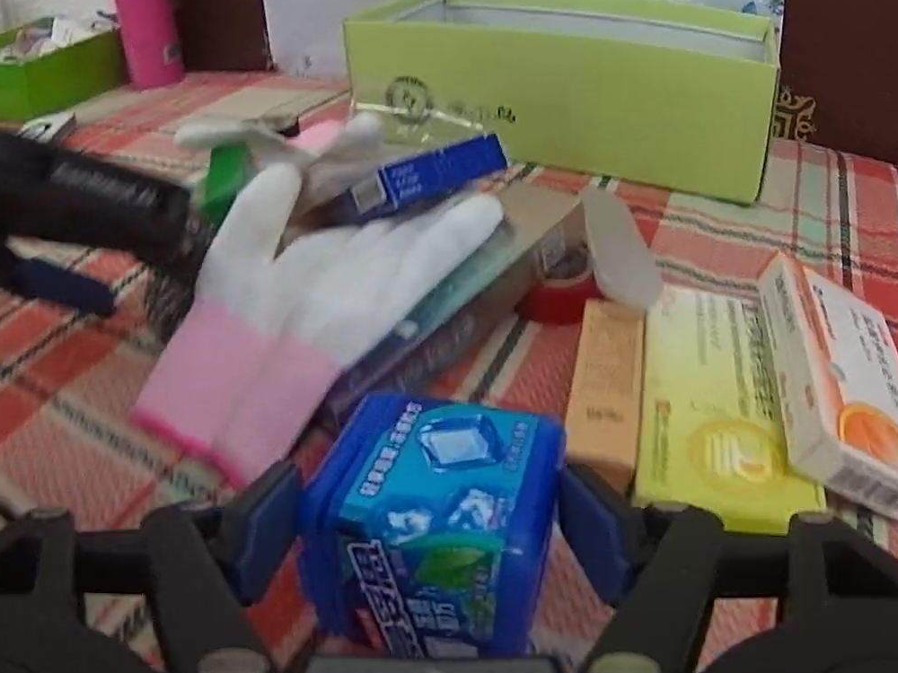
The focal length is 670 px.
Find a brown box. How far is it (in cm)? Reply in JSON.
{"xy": [603, 414], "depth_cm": 20.7}
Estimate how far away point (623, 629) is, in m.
0.064
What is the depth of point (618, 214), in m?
0.334
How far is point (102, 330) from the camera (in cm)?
30.2
